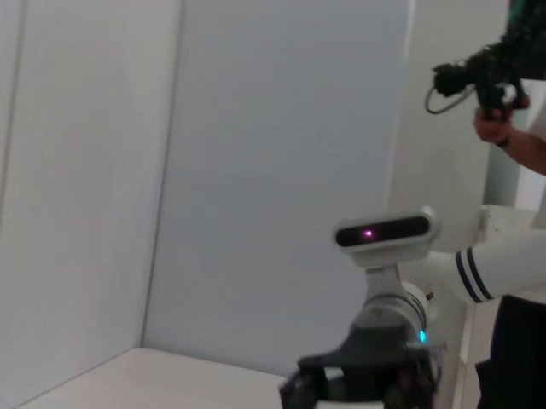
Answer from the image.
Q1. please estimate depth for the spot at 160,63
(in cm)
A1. Looks like 87.8 cm.

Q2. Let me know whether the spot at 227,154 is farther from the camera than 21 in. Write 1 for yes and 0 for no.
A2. 1

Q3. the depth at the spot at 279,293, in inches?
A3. The depth is 35.4 in.

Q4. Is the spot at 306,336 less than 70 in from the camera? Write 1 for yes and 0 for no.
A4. 1

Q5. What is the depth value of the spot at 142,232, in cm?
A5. I'd estimate 89.7 cm.

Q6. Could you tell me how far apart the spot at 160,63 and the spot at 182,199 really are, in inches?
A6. About 9.3 in.

